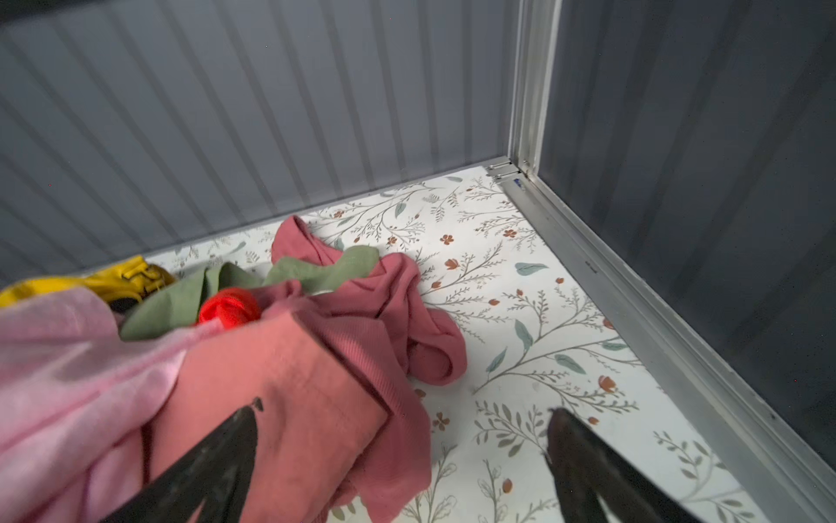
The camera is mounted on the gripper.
gripper left or right of the red fabric seen at 233,306?
Answer:
right
Is the yellow garment seen at 129,280 left or right of the fingertips from this viewpoint?
Answer:
left
Is the gripper to the right or left of the cloth seen at 222,380 in the image?
Answer:
right
gripper goes 43 centimetres forward, fingertips short of the yellow garment seen at 129,280? Return a boolean.
Answer:
false
